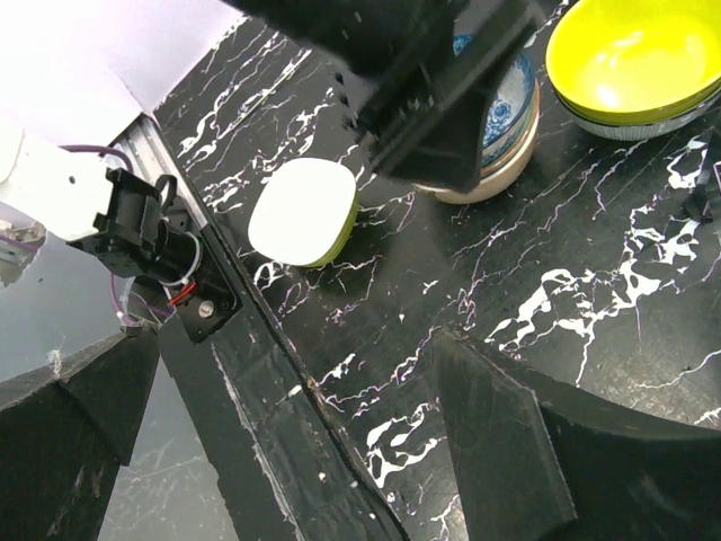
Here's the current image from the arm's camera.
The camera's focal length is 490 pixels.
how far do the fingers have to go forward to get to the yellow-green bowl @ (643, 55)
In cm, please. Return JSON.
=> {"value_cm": 26.2}
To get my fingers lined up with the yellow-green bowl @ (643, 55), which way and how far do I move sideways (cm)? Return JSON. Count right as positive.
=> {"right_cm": 24.8}
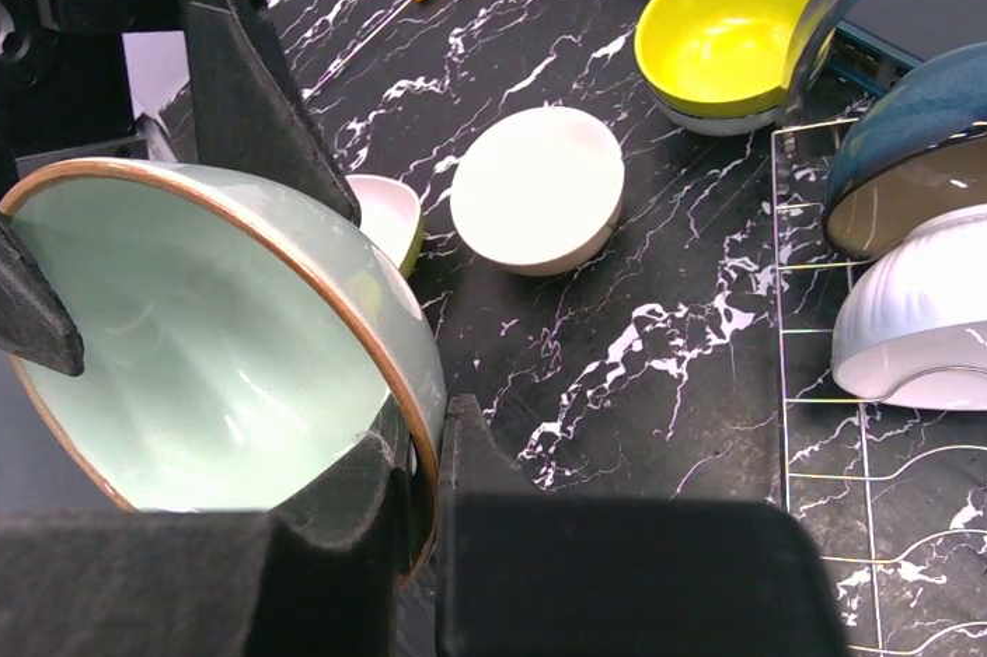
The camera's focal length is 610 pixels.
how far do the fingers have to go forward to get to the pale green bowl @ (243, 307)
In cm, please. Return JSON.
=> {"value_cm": 3.0}
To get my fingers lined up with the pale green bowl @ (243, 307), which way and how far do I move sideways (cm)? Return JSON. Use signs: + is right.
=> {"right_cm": -5.2}
